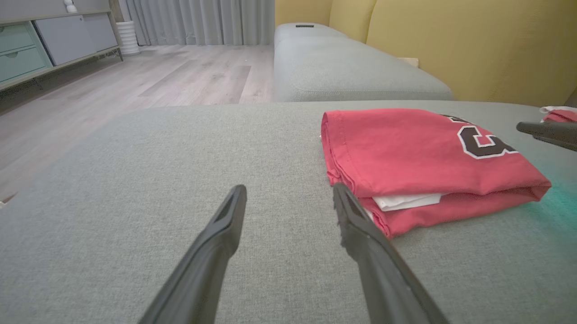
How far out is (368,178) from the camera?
0.693 feet

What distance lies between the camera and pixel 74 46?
5.783 feet

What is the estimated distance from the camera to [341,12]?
2.030 metres

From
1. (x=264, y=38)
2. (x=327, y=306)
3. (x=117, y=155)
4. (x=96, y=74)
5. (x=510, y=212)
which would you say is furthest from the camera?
(x=264, y=38)

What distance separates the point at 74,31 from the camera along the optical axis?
5.745 feet

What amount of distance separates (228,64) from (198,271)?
8.605 ft

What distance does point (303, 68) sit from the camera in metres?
0.764

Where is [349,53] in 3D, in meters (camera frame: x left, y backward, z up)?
(-0.254, -0.910, 0.495)

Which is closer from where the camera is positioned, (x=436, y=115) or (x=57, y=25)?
(x=436, y=115)

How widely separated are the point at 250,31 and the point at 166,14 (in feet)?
4.036

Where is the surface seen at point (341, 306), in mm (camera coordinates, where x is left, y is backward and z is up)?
(-39, -158, -99)

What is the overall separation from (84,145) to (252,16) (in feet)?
12.068

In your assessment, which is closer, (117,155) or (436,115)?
(436,115)

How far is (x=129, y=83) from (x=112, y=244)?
2.105 metres

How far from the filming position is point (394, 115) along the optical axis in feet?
0.825

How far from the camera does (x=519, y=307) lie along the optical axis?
0.158 meters

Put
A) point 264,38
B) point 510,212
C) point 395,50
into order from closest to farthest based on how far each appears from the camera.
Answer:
point 510,212 < point 395,50 < point 264,38

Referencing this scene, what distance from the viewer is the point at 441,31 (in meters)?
0.802

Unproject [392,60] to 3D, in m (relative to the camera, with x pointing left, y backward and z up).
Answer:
(-0.419, -0.872, 0.448)

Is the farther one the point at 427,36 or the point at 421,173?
the point at 427,36

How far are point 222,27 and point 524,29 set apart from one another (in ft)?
12.010

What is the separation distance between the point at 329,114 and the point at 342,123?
0.019 metres

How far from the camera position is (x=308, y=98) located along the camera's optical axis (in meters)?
0.649
